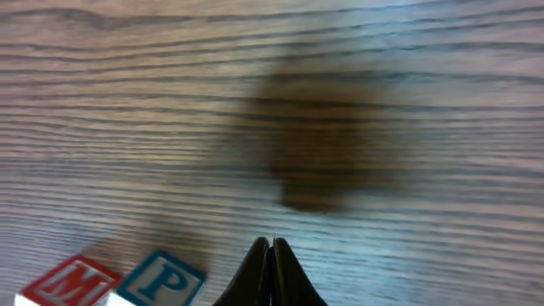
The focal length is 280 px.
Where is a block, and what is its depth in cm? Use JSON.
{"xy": [163, 283], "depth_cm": 11.8}
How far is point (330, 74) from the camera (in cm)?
9.7
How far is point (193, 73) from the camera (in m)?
0.109
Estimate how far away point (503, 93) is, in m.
0.087
